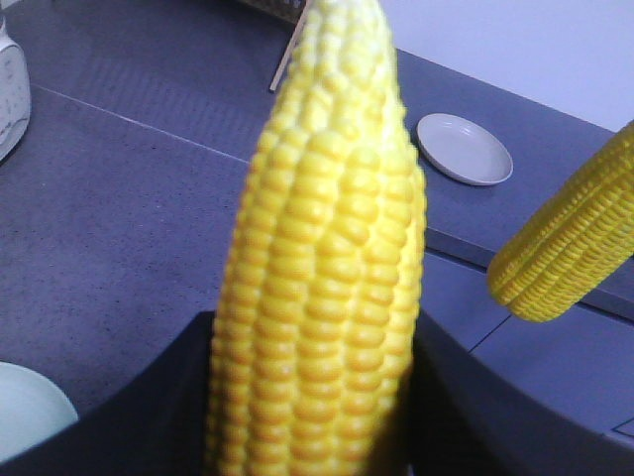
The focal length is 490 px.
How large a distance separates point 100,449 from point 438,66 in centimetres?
124.9

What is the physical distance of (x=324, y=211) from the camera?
0.086 meters

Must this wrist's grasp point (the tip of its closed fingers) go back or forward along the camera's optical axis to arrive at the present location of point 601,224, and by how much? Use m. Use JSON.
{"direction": "forward", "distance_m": 0.128}

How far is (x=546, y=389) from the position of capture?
1.037m

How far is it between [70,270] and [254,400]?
1.794 ft

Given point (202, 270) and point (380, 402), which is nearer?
point (380, 402)

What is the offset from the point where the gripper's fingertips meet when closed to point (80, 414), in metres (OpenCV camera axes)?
(-0.212, 0.158, 0.341)

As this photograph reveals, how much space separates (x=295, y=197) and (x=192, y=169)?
2.169 ft

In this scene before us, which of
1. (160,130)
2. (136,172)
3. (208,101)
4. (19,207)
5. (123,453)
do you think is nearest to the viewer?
(123,453)

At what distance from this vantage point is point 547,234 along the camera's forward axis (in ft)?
0.886

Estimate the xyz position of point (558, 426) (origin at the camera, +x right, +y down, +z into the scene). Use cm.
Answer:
(3.7, 3.2, 7.3)

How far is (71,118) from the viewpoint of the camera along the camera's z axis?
0.719 m

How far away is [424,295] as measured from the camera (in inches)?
35.28

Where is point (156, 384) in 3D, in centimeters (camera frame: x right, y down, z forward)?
(-2.6, 3.0, 8.5)

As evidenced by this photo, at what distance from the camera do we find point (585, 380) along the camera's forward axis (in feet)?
3.247

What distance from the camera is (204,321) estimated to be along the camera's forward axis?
0.108 meters

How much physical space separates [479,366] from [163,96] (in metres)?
0.808

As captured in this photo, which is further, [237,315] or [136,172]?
[136,172]

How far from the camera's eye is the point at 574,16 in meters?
1.091

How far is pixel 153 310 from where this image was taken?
1.815 ft

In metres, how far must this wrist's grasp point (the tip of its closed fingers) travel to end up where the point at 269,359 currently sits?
0.033

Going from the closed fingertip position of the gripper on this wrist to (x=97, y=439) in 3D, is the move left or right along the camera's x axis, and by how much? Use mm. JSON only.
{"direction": "left", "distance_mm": 30}

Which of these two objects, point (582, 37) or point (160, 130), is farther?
point (582, 37)

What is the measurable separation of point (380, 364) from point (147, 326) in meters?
0.497

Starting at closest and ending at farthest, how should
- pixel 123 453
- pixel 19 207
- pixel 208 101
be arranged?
pixel 123 453, pixel 19 207, pixel 208 101

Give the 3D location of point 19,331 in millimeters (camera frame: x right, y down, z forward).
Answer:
(-290, 119, 496)

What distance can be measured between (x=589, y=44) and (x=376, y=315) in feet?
4.195
